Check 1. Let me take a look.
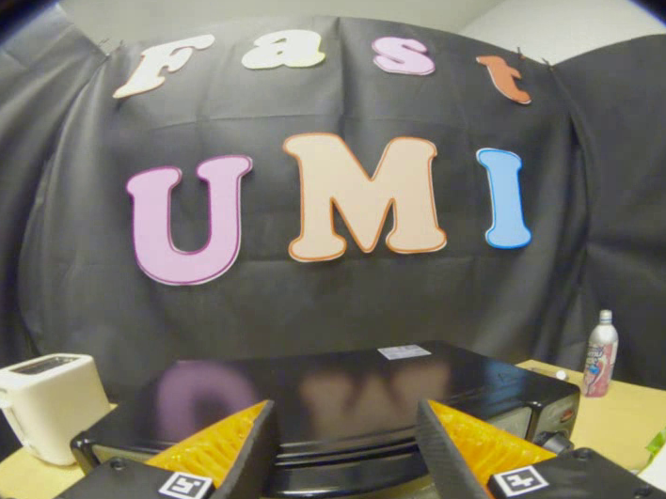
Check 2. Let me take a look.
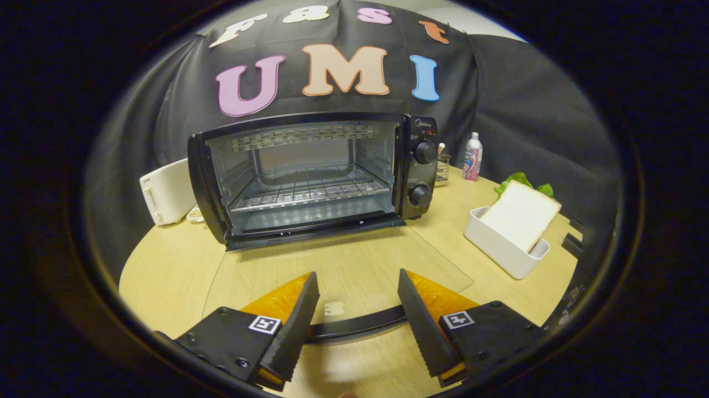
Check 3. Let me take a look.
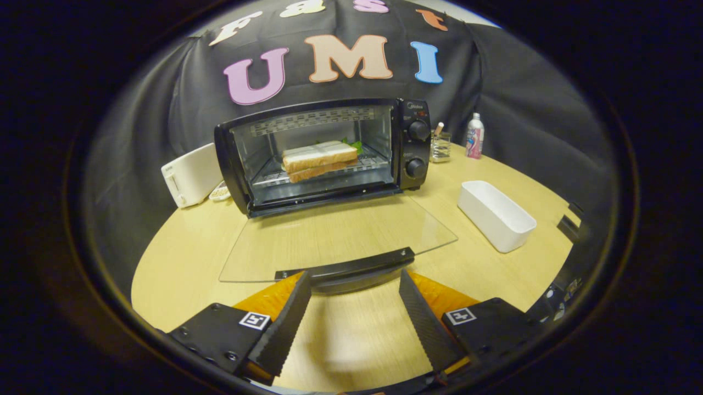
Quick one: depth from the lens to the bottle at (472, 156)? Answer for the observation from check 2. 52.8 cm
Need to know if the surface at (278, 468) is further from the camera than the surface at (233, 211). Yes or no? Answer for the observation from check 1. no
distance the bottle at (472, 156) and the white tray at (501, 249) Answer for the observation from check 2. 49.1 cm
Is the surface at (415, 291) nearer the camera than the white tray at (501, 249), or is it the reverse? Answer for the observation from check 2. the surface at (415, 291)
